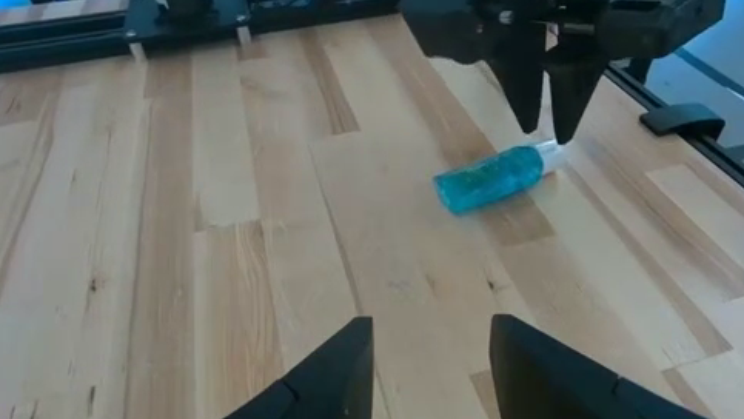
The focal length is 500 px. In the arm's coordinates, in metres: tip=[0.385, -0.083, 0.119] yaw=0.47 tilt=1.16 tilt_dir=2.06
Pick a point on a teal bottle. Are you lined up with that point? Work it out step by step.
Teal bottle: at (489, 184)
Spot straight below the gripper: below the image
Offset right in the image ~ 0.046 m
Offset up in the image ~ 0.193 m
Image right, in the arm's axes = (cos(yaw), sin(yaw)) = (cos(0.47), sin(0.47)) = (0.892, 0.453)
Image up, in the arm's axes = (-sin(yaw), cos(yaw)) = (-0.453, 0.892)
Move = offset right * image right + offset up * image up = 0.046 * (0.892, 0.453) + 0.193 * (-0.453, 0.892) = (-0.046, 0.193) m
Goal = tip + move = (0.385, -0.083) + (-0.046, 0.193) = (0.339, 0.110) m
Distance to move = sqrt((-0.046)**2 + 0.193**2) = 0.198 m
Lined up (within 0.02 m)? 0.198 >= 0.02, so no
